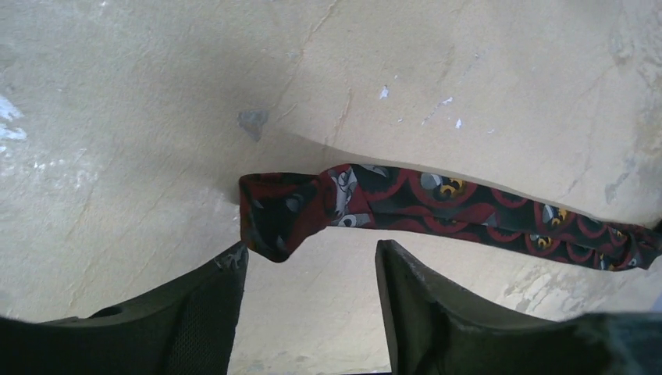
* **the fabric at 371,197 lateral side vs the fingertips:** Right
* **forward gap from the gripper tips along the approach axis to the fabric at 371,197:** 6 centimetres
